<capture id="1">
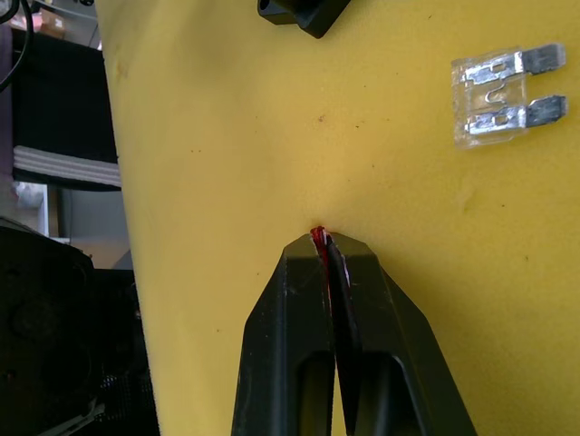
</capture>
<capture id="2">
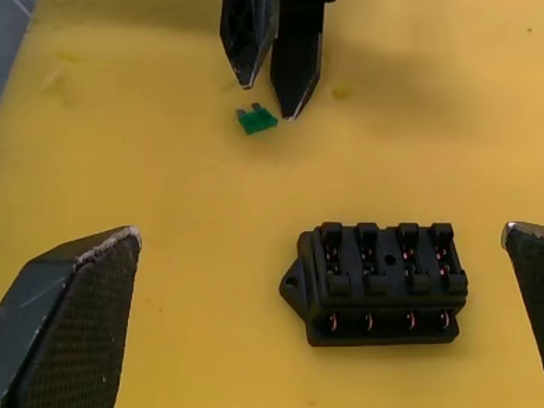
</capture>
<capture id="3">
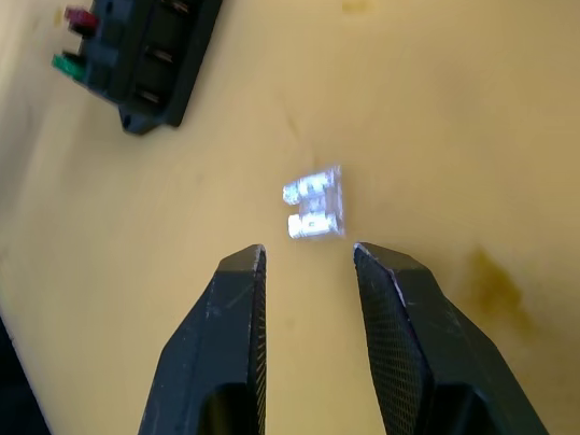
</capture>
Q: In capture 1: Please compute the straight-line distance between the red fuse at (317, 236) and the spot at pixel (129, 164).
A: About 0.17 m.
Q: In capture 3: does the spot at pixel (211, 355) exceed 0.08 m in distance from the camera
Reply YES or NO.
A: NO.
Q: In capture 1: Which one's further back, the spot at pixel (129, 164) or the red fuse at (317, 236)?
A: The spot at pixel (129, 164).
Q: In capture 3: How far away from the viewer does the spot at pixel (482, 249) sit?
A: About 0.09 m.
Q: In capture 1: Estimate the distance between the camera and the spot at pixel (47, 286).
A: About 0.25 m.
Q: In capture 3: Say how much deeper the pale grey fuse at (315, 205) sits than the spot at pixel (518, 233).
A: About 0.03 m.
